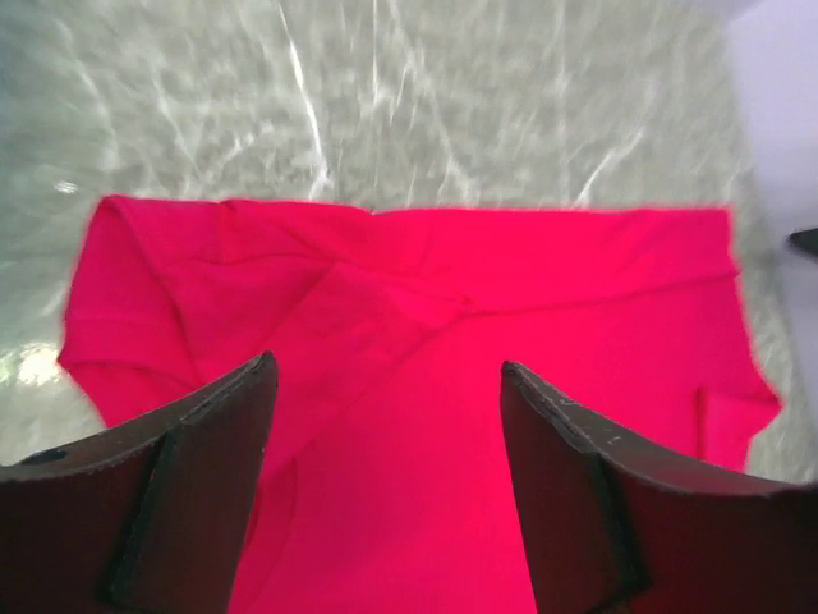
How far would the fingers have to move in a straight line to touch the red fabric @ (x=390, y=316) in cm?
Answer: 18.2
